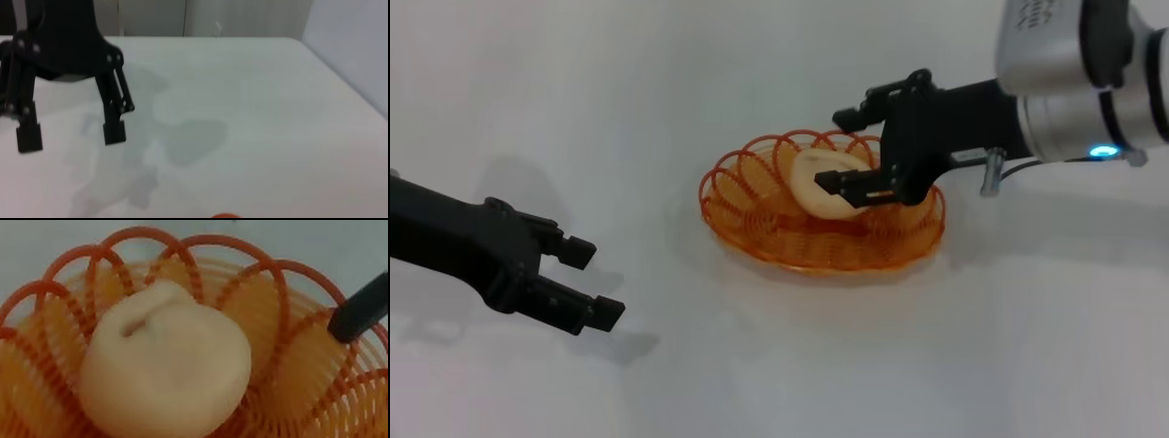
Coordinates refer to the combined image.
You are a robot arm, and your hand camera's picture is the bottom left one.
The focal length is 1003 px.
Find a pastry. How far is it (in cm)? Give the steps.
Pixel: (164, 366)
Edge pixels: (94, 329), (231, 415)
Span in pixels = √((231 − 94)² + (415 − 329)²) = 162 px
Physical span ≈ 5.2 cm
Distance from the camera = focal length × physical span / span in pixels = 1003 × 5.2 / 162 = 32.2 cm
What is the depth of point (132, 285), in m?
0.343
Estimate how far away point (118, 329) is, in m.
0.314
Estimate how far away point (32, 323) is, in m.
0.312
